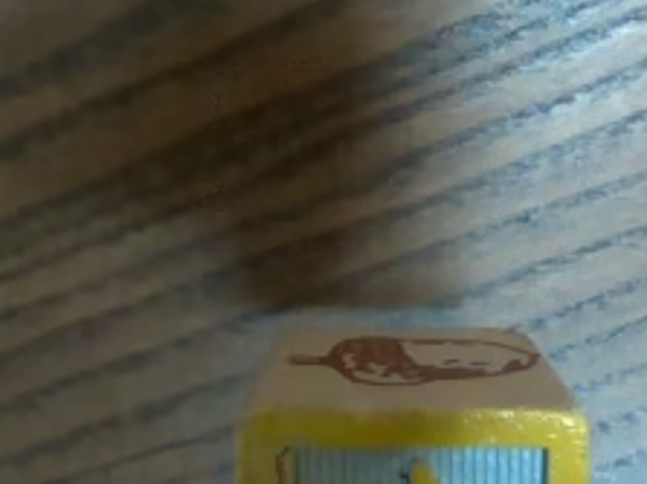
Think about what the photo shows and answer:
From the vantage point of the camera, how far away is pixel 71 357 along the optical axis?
5.42 inches

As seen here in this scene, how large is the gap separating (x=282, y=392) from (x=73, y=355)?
0.065 meters

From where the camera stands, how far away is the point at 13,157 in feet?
0.424

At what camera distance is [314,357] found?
0.092 metres

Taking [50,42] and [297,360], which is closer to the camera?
[297,360]

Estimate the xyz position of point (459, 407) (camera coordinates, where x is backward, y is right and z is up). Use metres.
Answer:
(-0.077, 0.011, -0.014)

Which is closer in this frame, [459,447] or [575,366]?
[459,447]

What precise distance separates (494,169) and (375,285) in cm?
2.3

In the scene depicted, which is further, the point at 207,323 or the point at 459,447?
the point at 207,323

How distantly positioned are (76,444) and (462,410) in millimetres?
82

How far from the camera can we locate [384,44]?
12.3cm

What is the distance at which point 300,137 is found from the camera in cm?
12.7

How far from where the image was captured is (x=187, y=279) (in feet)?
0.438

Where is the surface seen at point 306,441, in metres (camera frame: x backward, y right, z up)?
(-0.076, -0.001, -0.016)

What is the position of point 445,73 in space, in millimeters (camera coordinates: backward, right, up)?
(-123, 16, 22)

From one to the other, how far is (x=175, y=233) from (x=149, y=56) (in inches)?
0.95

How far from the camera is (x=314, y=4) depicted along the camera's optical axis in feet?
0.398

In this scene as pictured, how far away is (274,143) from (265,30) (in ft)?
0.049

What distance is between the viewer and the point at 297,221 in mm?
130

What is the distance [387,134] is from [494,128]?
1.4cm

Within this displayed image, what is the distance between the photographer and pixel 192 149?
0.419 feet
